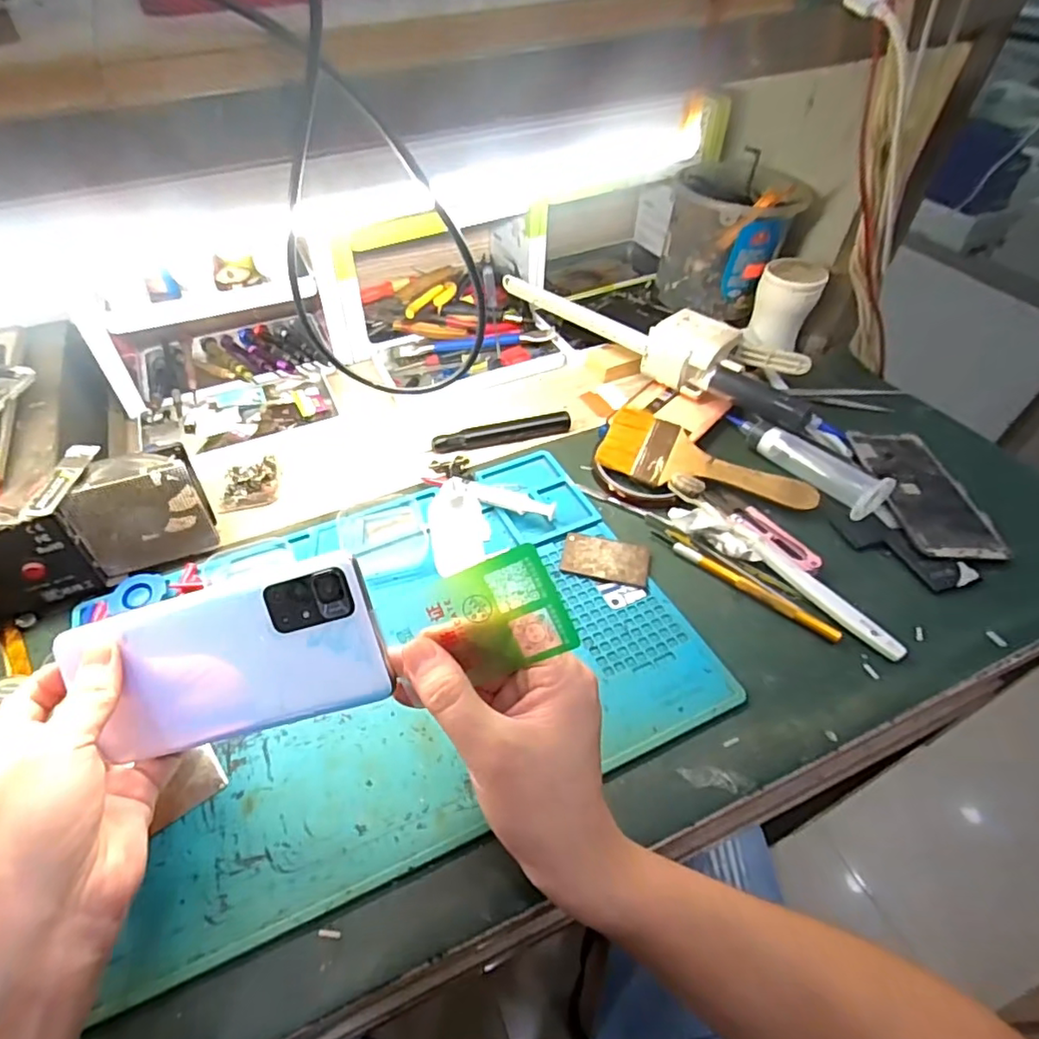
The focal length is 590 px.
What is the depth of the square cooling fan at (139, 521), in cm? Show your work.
Edges: (67, 527), (201, 485)
Actual span parallel to the image plane ≈ 9.9 cm
Span in pixels = √((201 − 67)² + (527 − 485)²) = 140 px
Depth = focal length × actual span ÷ span in pixels = 590 × 9.9 ÷ 140 = 41.7 cm
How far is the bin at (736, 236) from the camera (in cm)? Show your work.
Edges: (760, 151), (667, 308)
Actual span parallel to the image plane ≈ 18.6 cm
Span in pixels = √((760 − 667)² + (308 − 151)²) = 182 px
Depth = focal length × actual span ÷ span in pixels = 590 × 18.6 ÷ 182 = 60.3 cm
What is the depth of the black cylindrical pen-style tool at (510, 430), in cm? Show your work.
Edges: (431, 446), (570, 421)
Actual span parallel to the image plane ≈ 12.7 cm
Span in pixels = √((570 − 431)² + (446 − 421)²) = 141 px
Depth = focal length × actual span ÷ span in pixels = 590 × 12.7 ÷ 141 = 53.1 cm
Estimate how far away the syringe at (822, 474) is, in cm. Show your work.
Edges: (729, 419), (891, 494)
Actual span parallel to the image plane ≈ 14.4 cm
Span in pixels = √((891 − 729)² + (494 − 419)²) = 179 px
Depth = focal length × actual span ÷ span in pixels = 590 × 14.4 ÷ 179 = 47.5 cm
